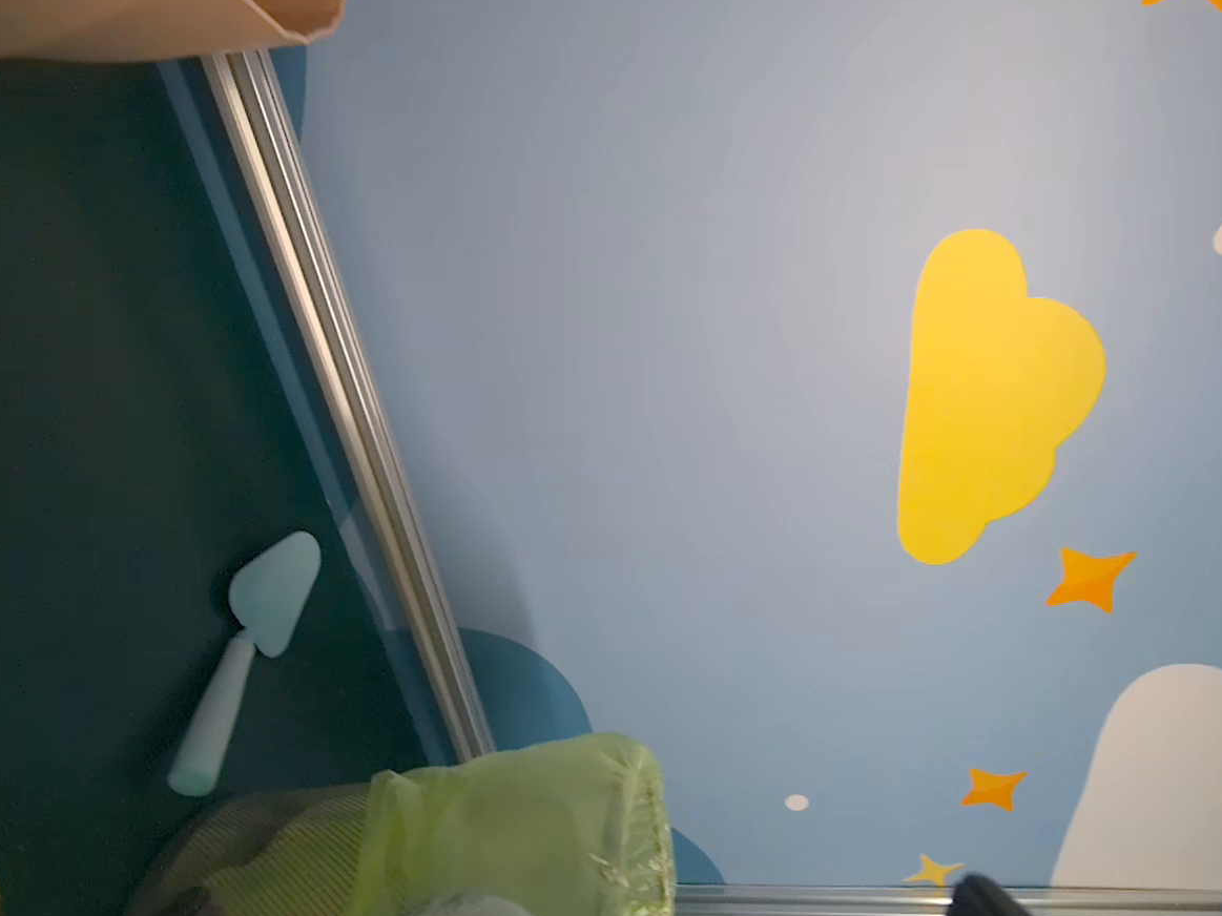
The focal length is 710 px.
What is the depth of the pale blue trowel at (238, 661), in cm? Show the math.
Physical size ≈ 19.2 cm
Edges: (184, 794), (292, 534)
Size in the image = √((292 - 184)² + (794 - 534)²) = 282 px
Distance = focal length × physical size / size in the image = 710 × 19.2 / 282 = 48.3 cm
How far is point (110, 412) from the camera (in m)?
0.402
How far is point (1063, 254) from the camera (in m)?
0.447
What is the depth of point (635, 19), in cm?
40.3
